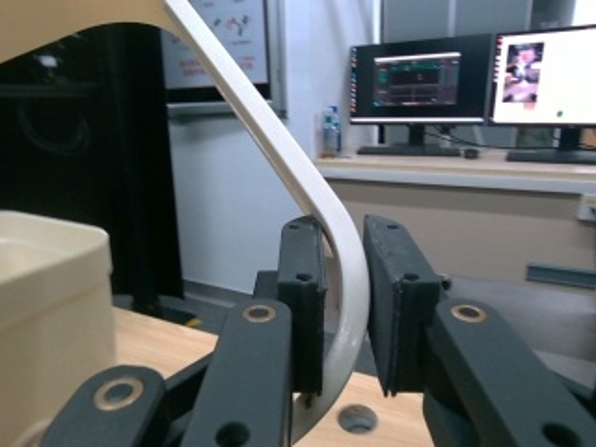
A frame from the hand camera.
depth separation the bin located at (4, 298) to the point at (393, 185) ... 1.3 m.
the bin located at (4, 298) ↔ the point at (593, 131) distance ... 1.9 m.
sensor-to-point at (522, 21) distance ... 1.8 m.
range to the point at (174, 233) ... 1.7 m.
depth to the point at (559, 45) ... 1.4 m.
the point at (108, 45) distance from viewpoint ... 1.5 m.
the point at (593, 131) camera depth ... 1.5 m.
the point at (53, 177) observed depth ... 1.5 m.
